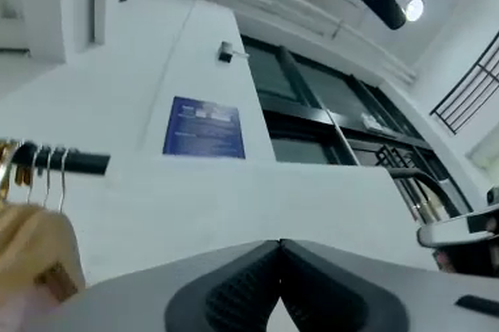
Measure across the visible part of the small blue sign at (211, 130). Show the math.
Actual size ≈ 29.8 cm
Opposite edges: (167, 124), (241, 135)
Apparent size = √((241 - 167)² + (135 - 124)²) = 75 px
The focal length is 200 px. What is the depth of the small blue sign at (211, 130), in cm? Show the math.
Depth = focal length × actual size / apparent size = 200 × 29.8 / 75 = 79.5 cm
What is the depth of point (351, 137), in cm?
200.2
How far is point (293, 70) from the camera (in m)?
2.63
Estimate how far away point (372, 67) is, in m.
4.02
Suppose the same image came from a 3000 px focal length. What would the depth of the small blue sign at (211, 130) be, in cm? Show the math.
Depth = focal length × actual size / apparent size = 3000 × 29.8 / 75 = 1192.0 cm
